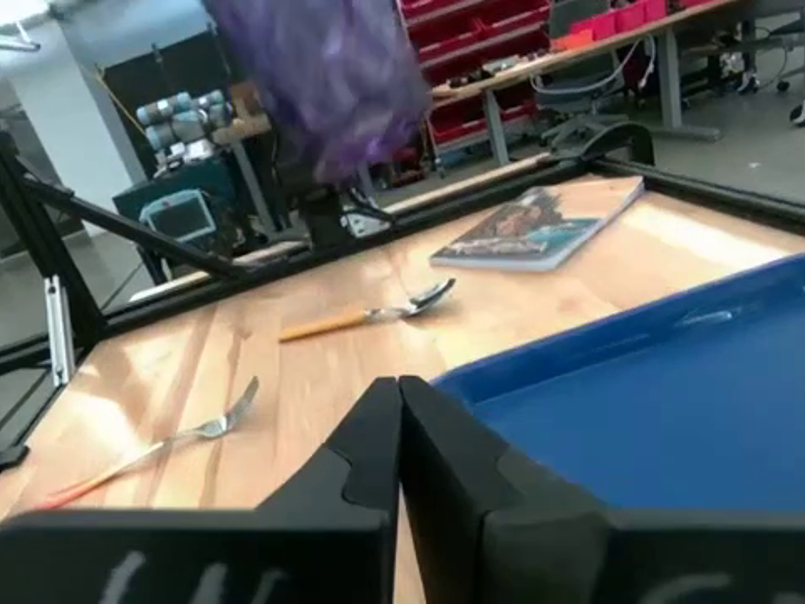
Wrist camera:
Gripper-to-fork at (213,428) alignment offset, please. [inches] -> left by 4.6 / down by 7.8
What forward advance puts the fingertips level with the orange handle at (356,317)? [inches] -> 16.0
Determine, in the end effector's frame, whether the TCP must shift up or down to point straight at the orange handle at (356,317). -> down
